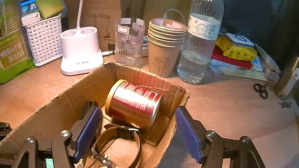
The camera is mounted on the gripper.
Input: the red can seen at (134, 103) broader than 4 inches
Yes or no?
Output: No
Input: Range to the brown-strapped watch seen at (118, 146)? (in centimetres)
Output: Maybe 15.6 centimetres.
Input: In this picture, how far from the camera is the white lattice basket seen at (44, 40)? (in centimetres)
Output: The depth is 24.8 centimetres.
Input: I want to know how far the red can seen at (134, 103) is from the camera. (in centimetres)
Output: It's roughly 14.8 centimetres from the lens.
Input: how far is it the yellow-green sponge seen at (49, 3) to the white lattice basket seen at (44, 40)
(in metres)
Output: Best guess: 0.087 metres.
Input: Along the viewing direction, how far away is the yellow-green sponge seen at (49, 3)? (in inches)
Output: Approximately 8.6 inches.
